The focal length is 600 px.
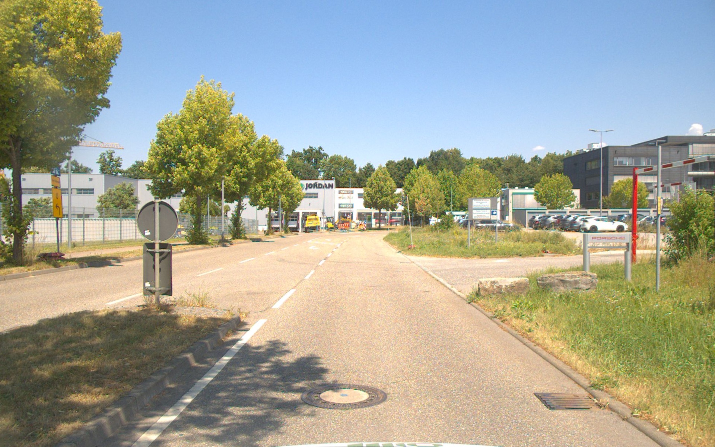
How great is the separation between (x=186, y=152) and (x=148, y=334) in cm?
2660

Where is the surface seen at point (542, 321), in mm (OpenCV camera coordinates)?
(2688, 1453, 9024)

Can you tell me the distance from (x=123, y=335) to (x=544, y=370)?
480 centimetres

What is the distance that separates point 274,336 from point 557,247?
19.7 metres

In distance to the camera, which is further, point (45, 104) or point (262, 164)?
point (262, 164)

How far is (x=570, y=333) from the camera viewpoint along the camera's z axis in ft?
25.0

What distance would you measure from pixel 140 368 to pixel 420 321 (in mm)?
4875

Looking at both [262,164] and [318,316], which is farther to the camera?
[262,164]

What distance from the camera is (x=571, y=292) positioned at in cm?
1070

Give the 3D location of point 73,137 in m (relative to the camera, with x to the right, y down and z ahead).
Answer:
(-8.80, -2.38, 18.25)

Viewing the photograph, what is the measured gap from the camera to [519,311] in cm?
952

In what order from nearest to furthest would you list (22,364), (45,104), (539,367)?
(22,364), (539,367), (45,104)

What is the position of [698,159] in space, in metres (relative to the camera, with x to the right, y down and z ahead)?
(7.94, -1.35, 14.26)

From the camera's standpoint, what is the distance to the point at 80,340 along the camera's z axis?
674 centimetres

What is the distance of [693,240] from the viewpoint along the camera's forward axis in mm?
15454

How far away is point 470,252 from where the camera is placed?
27.3m

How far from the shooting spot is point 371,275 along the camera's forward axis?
18.2m

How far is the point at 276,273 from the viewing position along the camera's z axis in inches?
713

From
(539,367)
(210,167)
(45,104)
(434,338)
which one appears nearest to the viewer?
(539,367)

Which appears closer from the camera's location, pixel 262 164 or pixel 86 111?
pixel 86 111

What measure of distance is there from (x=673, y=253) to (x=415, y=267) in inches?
346

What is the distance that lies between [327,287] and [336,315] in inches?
178

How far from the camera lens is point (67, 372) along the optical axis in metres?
5.37
